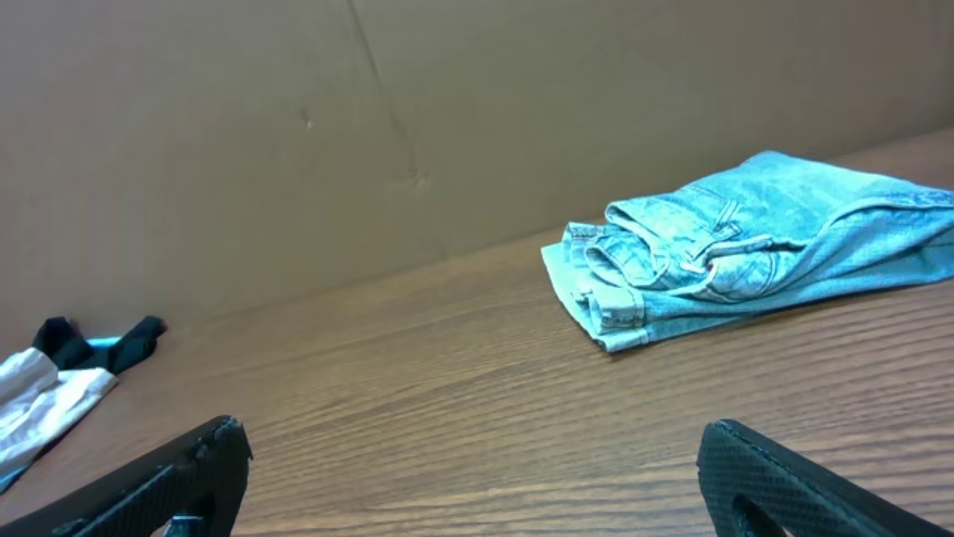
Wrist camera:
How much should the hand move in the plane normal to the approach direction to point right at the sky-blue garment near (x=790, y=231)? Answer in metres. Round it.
Shift 0.26 m to the right and 0.07 m down.
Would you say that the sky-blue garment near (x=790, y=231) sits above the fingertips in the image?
Yes.
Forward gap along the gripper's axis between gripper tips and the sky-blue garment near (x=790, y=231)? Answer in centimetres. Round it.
About 30 cm, forward only.
